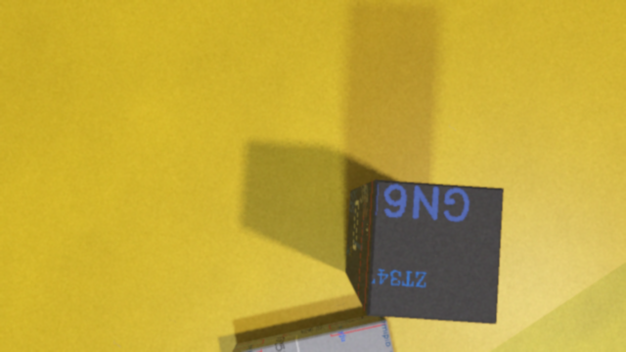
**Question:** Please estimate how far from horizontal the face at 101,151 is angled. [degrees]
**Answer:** 0°

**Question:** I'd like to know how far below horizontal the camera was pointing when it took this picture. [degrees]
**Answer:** 87°

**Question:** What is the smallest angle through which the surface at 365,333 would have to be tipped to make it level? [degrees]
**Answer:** 0°

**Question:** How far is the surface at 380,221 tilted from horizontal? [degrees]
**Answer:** 1°

